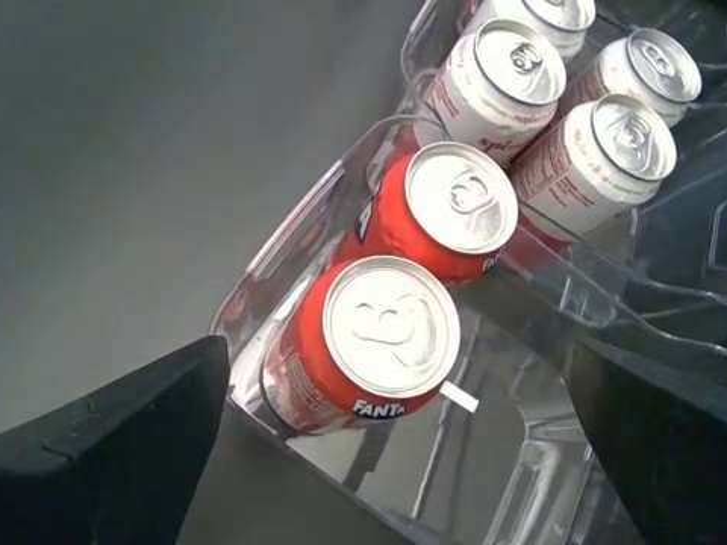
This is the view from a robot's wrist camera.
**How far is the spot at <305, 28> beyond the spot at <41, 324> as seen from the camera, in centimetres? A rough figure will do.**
12 cm.

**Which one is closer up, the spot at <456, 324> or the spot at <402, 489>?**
The spot at <456, 324>.

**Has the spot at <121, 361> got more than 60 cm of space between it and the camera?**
No.

